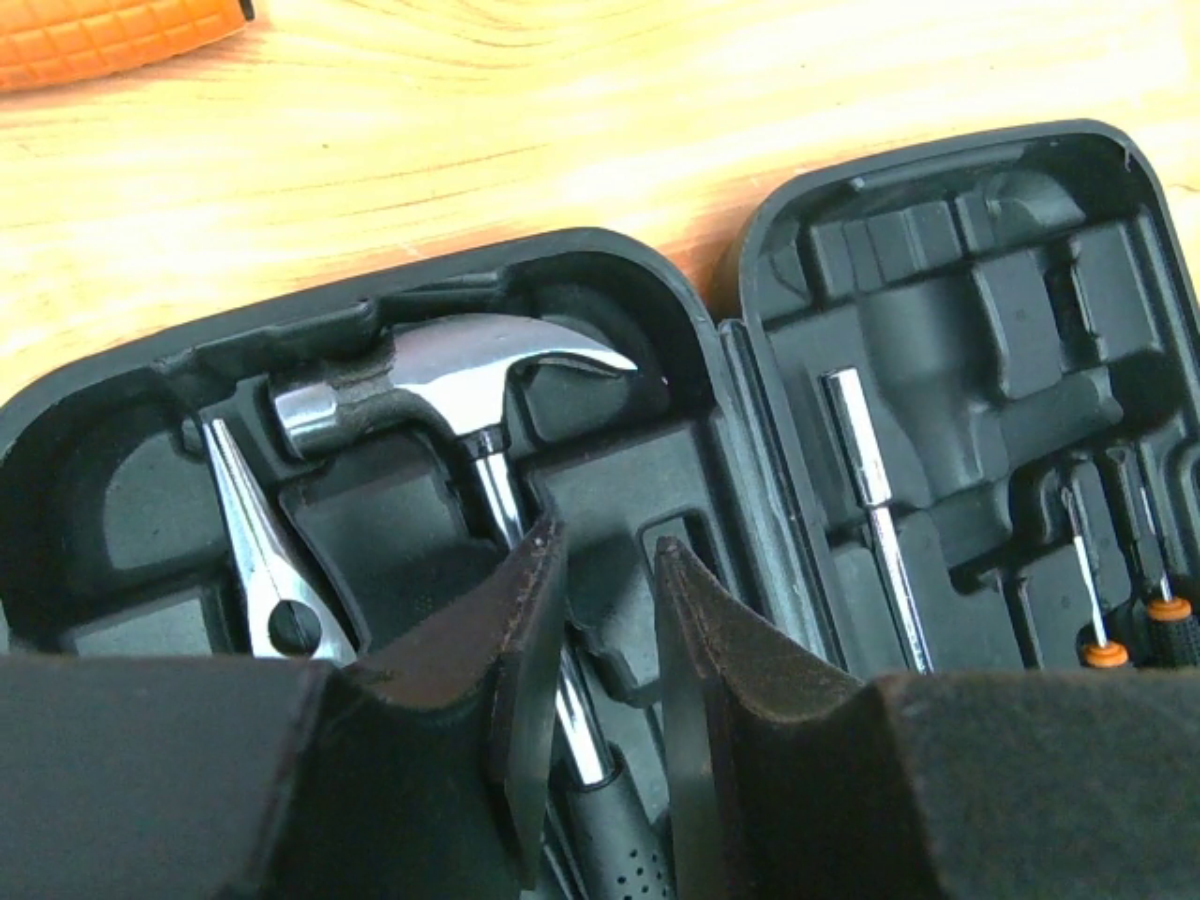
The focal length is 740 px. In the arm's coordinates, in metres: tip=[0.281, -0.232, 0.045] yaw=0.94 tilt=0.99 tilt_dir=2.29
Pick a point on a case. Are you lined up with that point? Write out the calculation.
Case: at (998, 276)
Going straight down, the gripper lands at: (594, 545)
Offset right in the image ≈ 0.118 m
Offset up in the image ≈ 0.075 m
Image right, in the arm's axes = (cos(yaw), sin(yaw)) = (cos(0.94), sin(0.94)) = (0.590, 0.808)
Image up, in the arm's axes = (-sin(yaw), cos(yaw)) = (-0.808, 0.590)
Move = offset right × image right + offset up × image up = 0.118 × (0.590, 0.808) + 0.075 × (-0.808, 0.590) = (0.009, 0.140) m
Target = tip + move = (0.281, -0.232) + (0.009, 0.140) = (0.290, -0.092) m
Length of the move = √(0.009² + 0.140²) = 0.140 m
Lined up (within 0.02 m)? 0.140 ≥ 0.02, so no
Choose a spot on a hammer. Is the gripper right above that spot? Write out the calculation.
Hammer: at (439, 374)
Going straight down, the gripper lands at: (594, 545)
Offset right in the image ≈ -0.033 m
Offset up in the image ≈ 0.035 m
Image right, in the arm's axes = (cos(yaw), sin(yaw)) = (cos(0.94), sin(0.94)) = (0.590, 0.808)
Image up, in the arm's axes = (-sin(yaw), cos(yaw)) = (-0.808, 0.590)
Move = offset right × image right + offset up × image up = -0.033 × (0.590, 0.808) + 0.035 × (-0.808, 0.590) = (-0.048, -0.006) m
Target = tip + move = (0.281, -0.232) + (-0.048, -0.006) = (0.233, -0.238) m
Length of the move = √((-0.048)² + (-0.006)²) = 0.048 m
Lined up (within 0.02 m)? 0.048 ≥ 0.02, so no
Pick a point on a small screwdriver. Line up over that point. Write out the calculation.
Small screwdriver: at (1107, 655)
Going straight down, the gripper lands at: (594, 545)
Offset right in the image ≈ 0.156 m
Offset up in the image ≈ -0.031 m
Image right, in the arm's axes = (cos(yaw), sin(yaw)) = (cos(0.94), sin(0.94)) = (0.590, 0.808)
Image up, in the arm's axes = (-sin(yaw), cos(yaw)) = (-0.808, 0.590)
Move = offset right × image right + offset up × image up = 0.156 × (0.590, 0.808) + (-0.031) × (-0.808, 0.590) = (0.117, 0.108) m
Target = tip + move = (0.281, -0.232) + (0.117, 0.108) = (0.398, -0.124) m
Length of the move = √(0.117² + 0.108²) = 0.159 m
Lined up already (within 0.02 m)? 0.159 ≥ 0.02, so no
